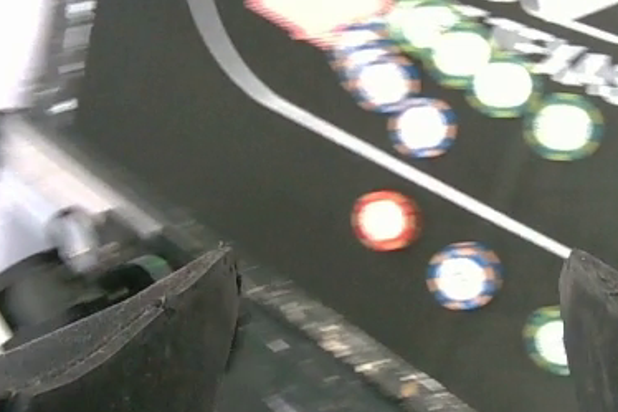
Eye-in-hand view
**How far do the fingertips need to slide left or right to match up with the green chip at <542, 333> (centimetres)? Roughly is fine.**
right 9 cm

**For alignment with the red chip at <385, 217>, what lateral step should the arm take (centimetres)? Roughly is fine.**
left 1 cm

**Project the fingertip-to-green chip at <542, 333> vector onto the approach axis: how long is it (centimetres)? Roughly is fine.**
roughly 11 cm

